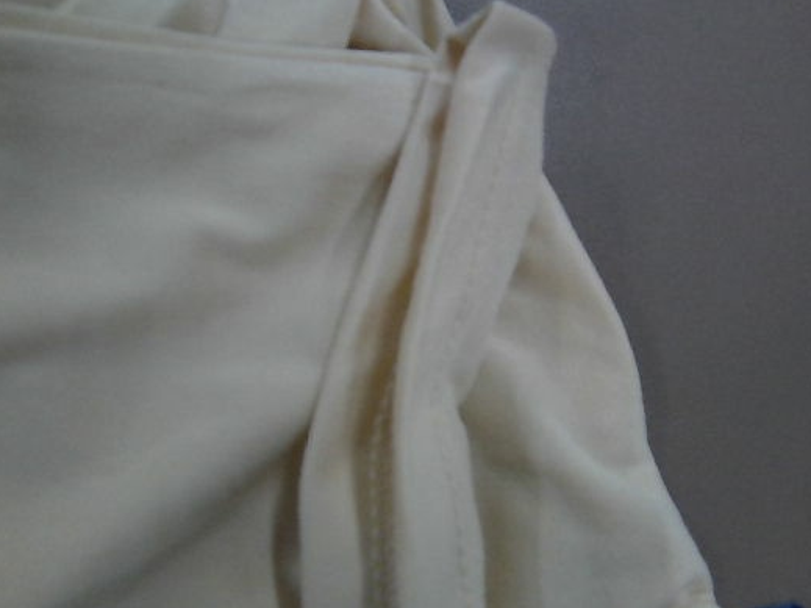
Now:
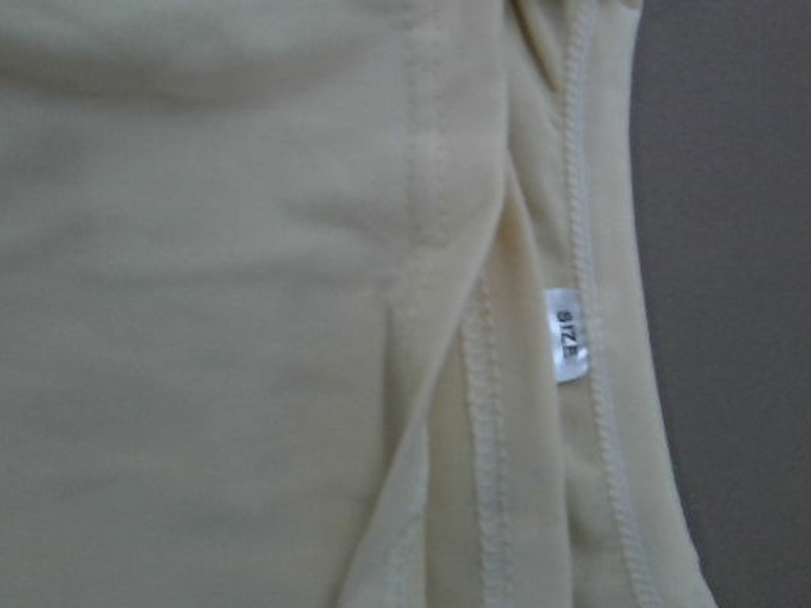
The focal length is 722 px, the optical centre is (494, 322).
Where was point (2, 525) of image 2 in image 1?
out of view
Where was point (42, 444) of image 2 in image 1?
out of view
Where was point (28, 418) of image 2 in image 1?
out of view
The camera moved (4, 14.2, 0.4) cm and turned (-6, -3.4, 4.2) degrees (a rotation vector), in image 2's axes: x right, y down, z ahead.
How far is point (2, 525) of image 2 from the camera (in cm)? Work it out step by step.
Match in image 1: out of view, so can't triangulate
Depth by eye ≈ 13.0 cm
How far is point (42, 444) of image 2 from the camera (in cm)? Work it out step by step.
Match in image 1: out of view, so can't triangulate
Depth by eye ≈ 13.3 cm
